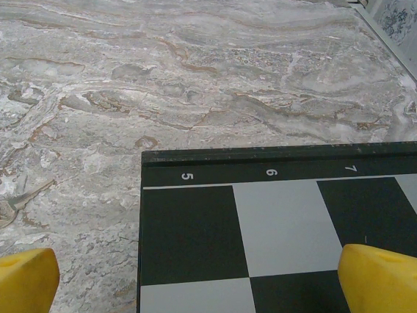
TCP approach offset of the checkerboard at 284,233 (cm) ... 2.2
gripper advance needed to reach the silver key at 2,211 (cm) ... 6.0
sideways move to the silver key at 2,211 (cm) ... left by 11.0
